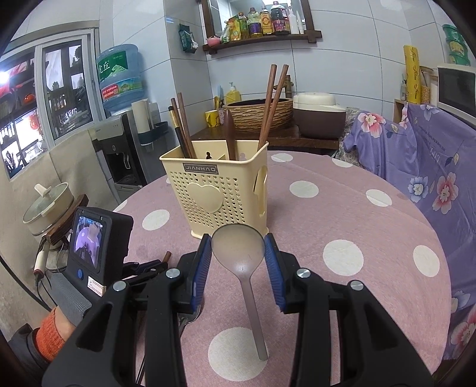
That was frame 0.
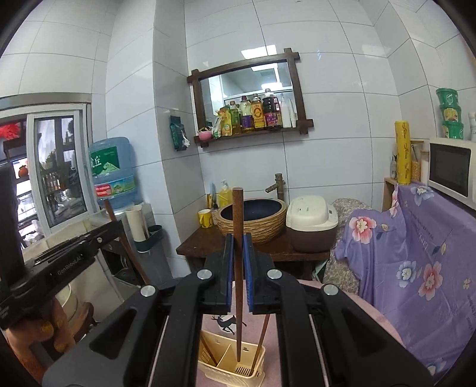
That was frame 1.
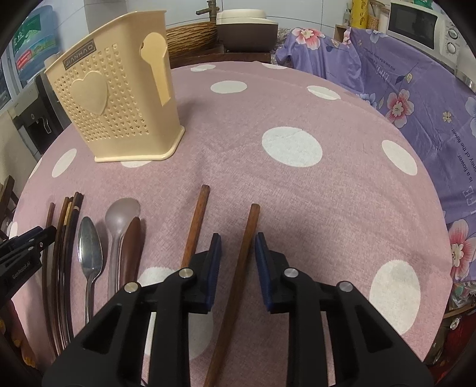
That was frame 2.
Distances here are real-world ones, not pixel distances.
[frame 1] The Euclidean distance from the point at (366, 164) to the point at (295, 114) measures 563 mm.
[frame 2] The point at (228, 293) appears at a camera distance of 109 mm.
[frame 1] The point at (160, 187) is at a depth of 954 mm.
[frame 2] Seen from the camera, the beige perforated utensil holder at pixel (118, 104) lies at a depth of 131 mm.
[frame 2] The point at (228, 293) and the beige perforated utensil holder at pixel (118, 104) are 186 mm apart.
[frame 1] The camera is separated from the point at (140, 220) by 803 mm.
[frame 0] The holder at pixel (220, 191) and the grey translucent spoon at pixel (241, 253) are 113 mm apart.
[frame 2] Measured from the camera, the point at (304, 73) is 363 mm away.
